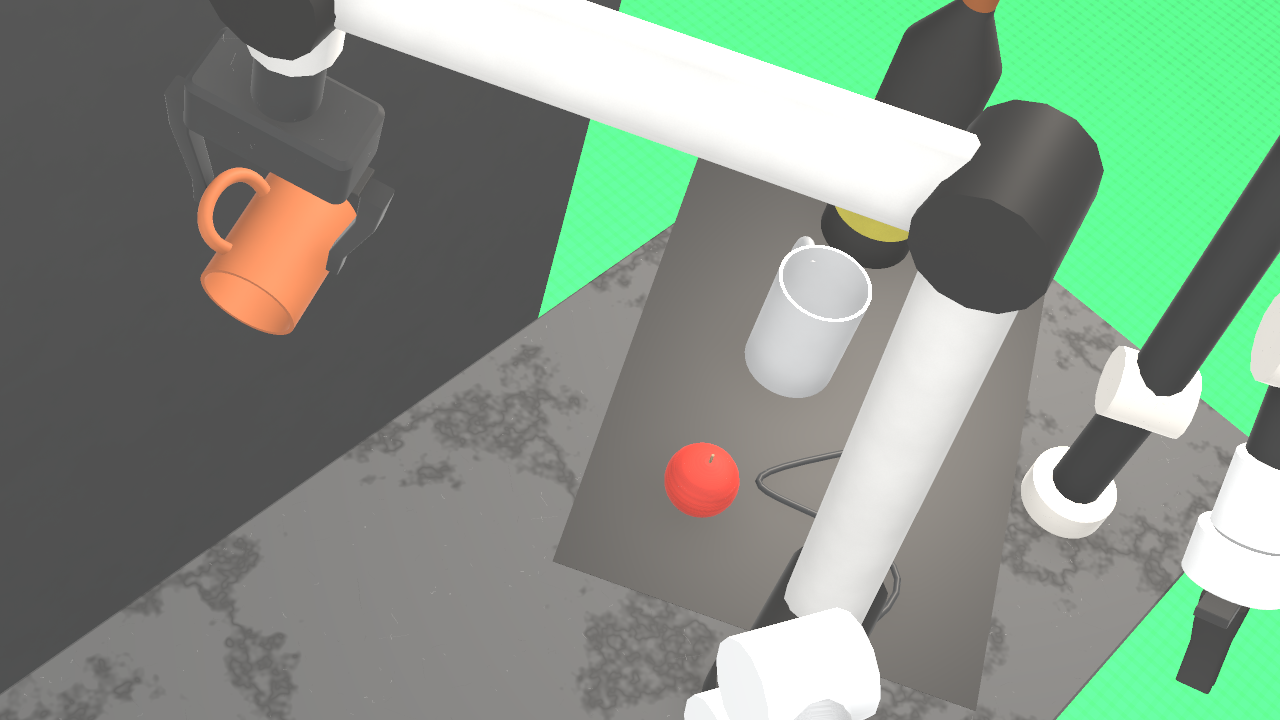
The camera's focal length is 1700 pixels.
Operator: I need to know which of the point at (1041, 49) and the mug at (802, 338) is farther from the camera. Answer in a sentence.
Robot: Of the point at (1041, 49) and the mug at (802, 338), the one sitting further away is the point at (1041, 49).
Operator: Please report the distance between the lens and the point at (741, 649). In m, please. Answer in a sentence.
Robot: Looking through the camera, the point at (741, 649) is about 0.97 m away.
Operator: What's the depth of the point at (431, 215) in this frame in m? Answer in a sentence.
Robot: The distance between the lens and the point at (431, 215) is 1.87 m.
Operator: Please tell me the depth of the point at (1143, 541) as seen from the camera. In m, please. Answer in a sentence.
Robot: Measured from the camera, the point at (1143, 541) is 1.46 m away.
